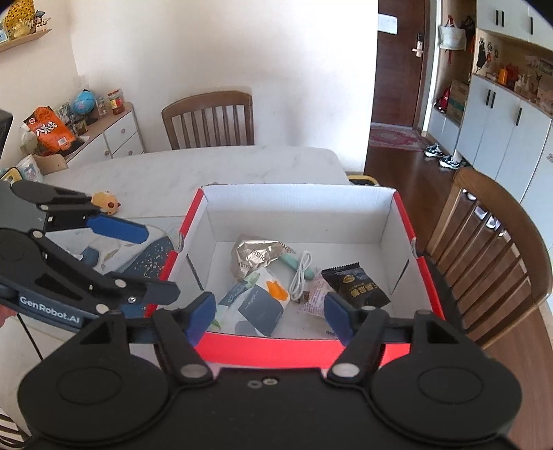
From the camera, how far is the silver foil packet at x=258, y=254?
337 millimeters

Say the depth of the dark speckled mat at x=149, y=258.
408 millimeters

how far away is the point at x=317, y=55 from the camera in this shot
972 millimeters

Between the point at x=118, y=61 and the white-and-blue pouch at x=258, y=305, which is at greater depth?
the point at x=118, y=61

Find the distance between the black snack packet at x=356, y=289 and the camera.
256 millimeters

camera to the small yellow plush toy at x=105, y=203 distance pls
477 millimeters

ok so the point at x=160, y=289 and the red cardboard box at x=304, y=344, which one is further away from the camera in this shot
the red cardboard box at x=304, y=344

